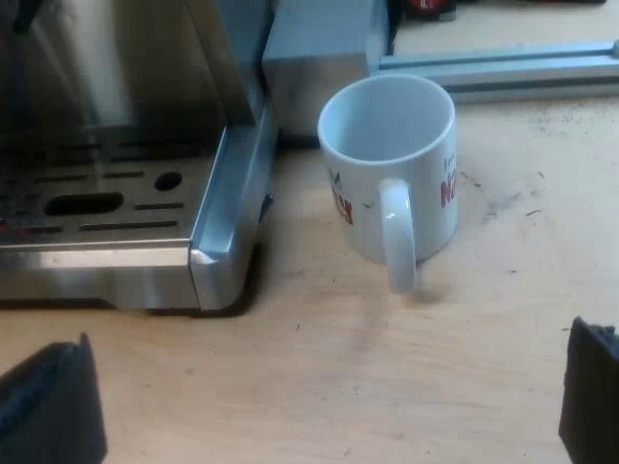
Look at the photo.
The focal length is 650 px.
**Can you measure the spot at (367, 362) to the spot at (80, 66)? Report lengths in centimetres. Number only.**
28.3

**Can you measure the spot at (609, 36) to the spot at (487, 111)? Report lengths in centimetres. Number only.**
12.7

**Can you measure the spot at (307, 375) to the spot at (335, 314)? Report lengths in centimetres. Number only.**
4.5

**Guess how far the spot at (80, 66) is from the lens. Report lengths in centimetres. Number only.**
46.5

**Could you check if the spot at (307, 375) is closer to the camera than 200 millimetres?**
No

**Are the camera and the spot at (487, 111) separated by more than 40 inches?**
No

